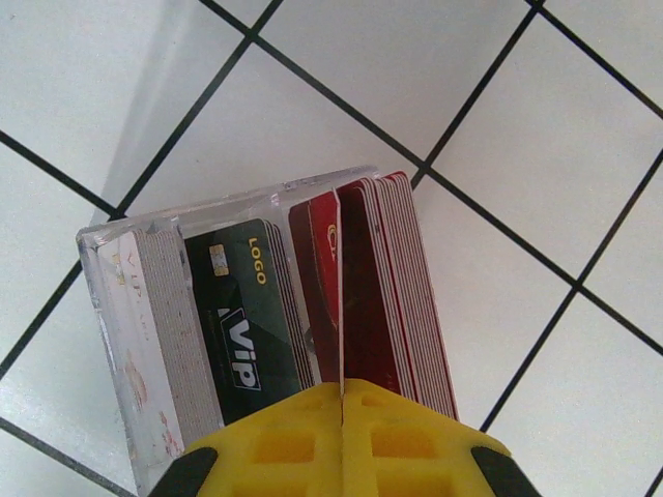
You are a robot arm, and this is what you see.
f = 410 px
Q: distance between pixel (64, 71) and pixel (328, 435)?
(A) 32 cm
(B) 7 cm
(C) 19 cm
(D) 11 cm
C
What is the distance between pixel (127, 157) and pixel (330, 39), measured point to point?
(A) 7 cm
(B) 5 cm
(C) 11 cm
C
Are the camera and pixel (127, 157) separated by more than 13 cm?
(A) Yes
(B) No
A
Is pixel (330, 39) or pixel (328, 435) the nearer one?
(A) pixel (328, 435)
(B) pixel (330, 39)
A
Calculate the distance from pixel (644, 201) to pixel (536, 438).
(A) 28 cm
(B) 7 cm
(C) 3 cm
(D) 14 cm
D
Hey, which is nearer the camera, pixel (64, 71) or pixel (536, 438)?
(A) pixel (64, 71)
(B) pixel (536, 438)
A
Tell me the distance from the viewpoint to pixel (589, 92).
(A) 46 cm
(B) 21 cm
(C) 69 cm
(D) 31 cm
B
